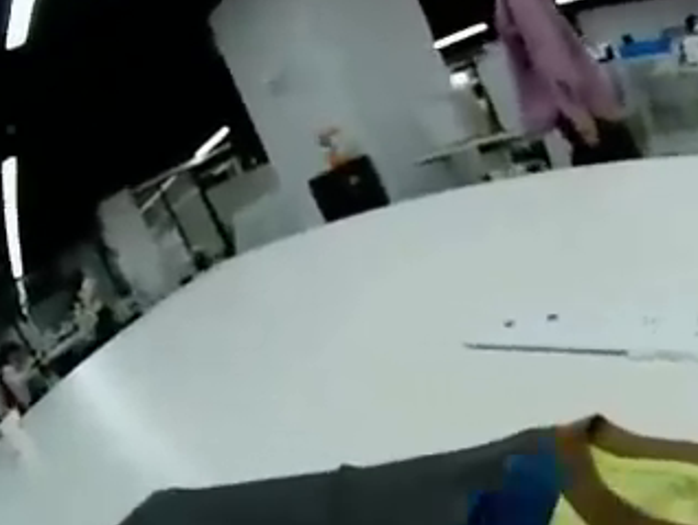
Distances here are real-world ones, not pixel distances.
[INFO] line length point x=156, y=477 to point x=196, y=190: 522.0 centimeters
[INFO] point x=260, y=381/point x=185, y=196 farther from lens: point x=185, y=196
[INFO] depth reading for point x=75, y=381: 116.9 centimeters
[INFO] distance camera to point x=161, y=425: 47.2 centimeters
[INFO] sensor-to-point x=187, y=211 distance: 519.7 centimeters
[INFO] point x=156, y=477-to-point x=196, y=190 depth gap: 485.2 centimeters
